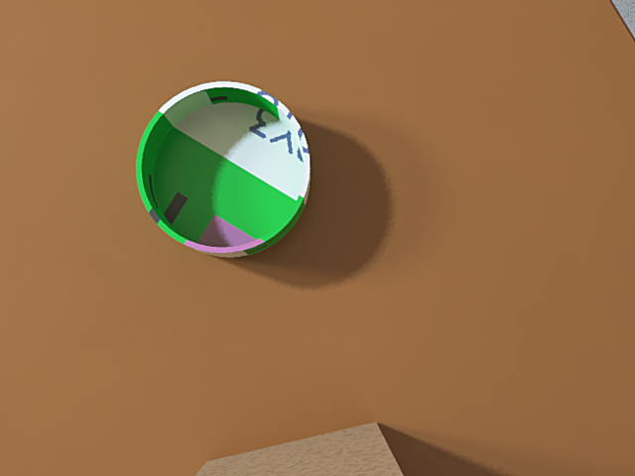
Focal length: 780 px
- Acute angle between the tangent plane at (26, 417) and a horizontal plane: 0°
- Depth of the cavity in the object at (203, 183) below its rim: 1.8 centimeters
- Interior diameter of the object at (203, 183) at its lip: 5.3 centimeters
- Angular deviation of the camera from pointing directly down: 6°
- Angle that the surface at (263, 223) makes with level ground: 0°
